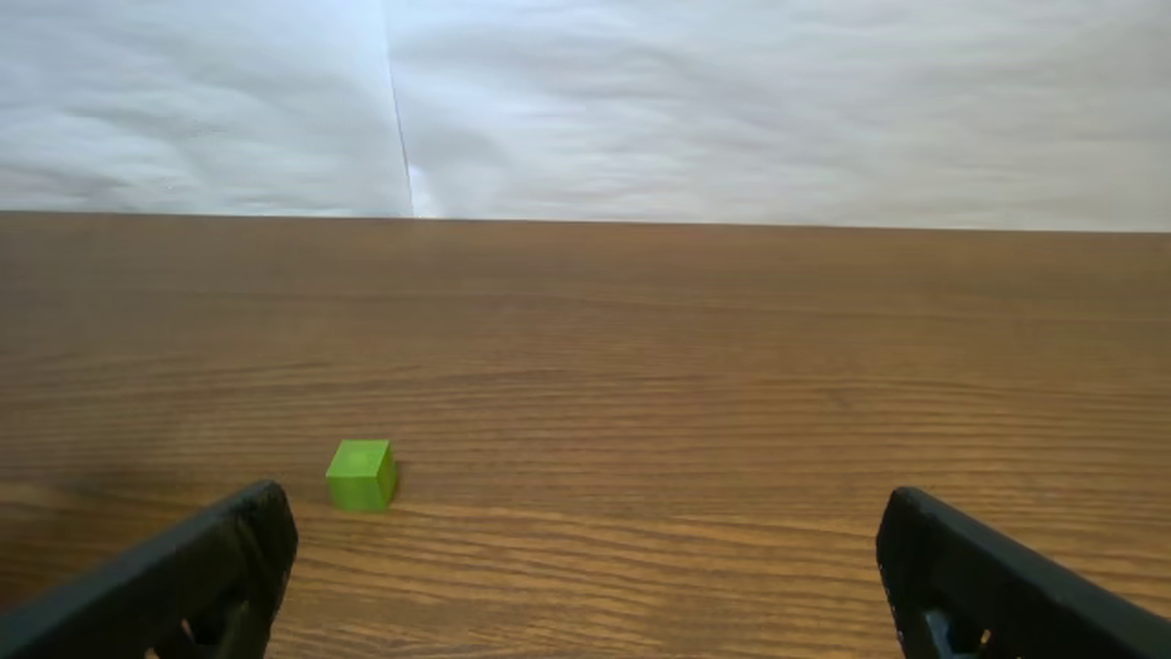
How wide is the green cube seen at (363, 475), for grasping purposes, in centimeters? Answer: Something like 3 centimeters.
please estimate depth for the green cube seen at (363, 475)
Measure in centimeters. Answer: It's roughly 31 centimeters from the lens.
